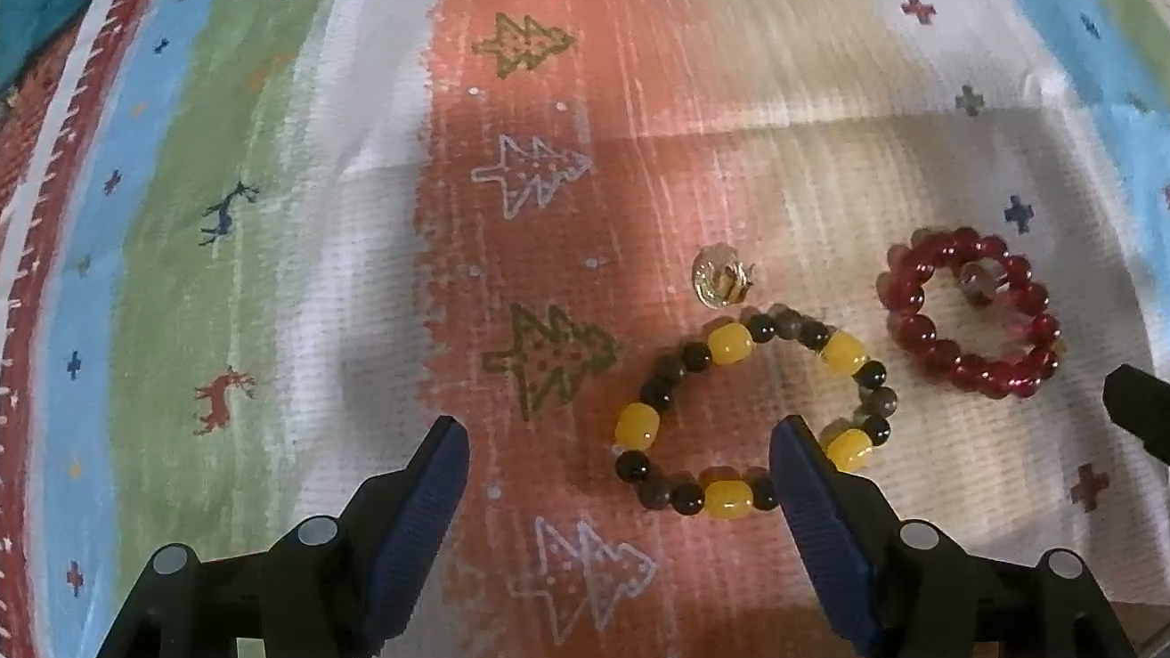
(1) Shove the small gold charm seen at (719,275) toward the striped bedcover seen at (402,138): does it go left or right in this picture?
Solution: left
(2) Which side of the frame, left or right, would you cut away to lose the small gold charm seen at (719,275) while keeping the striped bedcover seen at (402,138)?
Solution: right
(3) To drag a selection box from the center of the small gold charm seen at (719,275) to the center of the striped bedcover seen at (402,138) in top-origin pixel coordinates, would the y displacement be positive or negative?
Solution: negative
